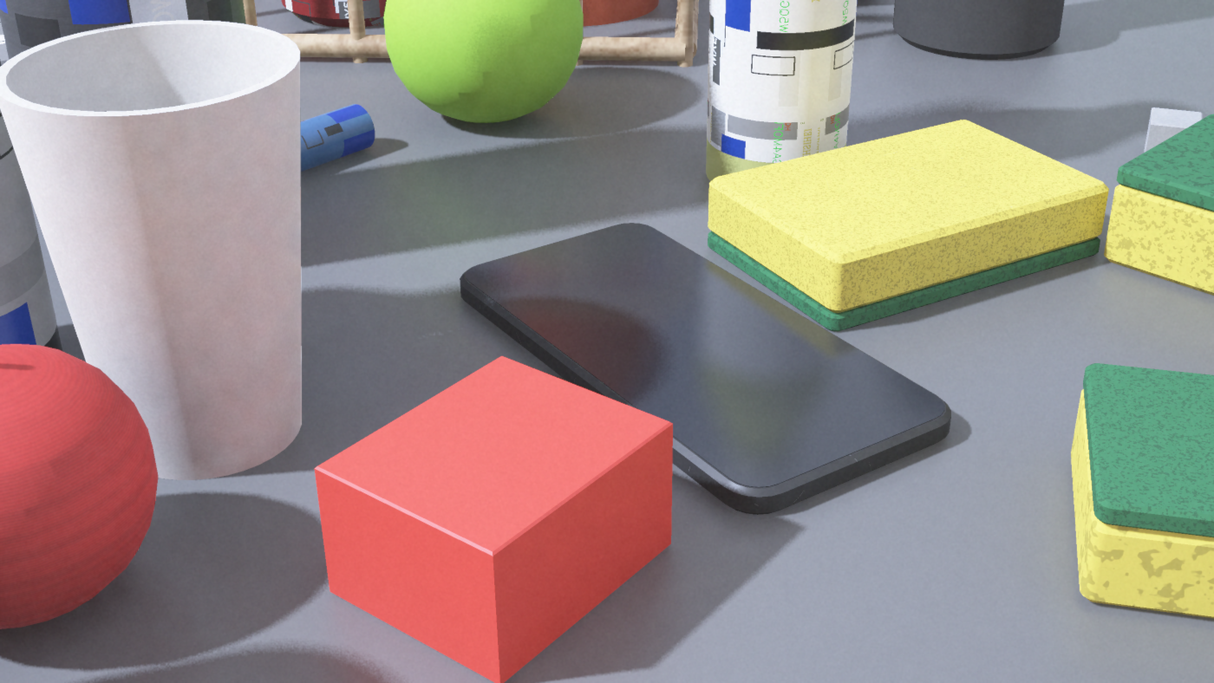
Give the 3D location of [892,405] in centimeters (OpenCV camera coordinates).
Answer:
(7.9, 1.8, 40.8)

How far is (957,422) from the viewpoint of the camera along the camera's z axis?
0.415 metres

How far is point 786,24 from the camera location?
518mm

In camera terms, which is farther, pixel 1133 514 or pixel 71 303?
pixel 71 303

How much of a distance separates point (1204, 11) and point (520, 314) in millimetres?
473

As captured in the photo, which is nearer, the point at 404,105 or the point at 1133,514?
the point at 1133,514

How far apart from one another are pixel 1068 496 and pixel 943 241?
111 millimetres

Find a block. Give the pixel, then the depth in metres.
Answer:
(497, 513), 0.317 metres

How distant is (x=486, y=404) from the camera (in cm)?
35.7

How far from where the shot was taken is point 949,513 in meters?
0.377

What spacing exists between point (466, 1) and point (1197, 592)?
35.9 cm

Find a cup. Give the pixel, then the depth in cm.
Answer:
[174, 224], 35.0 cm

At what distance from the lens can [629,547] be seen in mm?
350

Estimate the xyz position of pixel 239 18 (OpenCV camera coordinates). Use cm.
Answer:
(-12.0, -10.5, 48.3)

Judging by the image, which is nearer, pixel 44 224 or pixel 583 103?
pixel 44 224

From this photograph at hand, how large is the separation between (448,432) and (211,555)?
0.071 metres

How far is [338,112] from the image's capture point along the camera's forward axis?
586 millimetres

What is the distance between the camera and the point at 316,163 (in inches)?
22.74

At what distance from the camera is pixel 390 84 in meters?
0.669
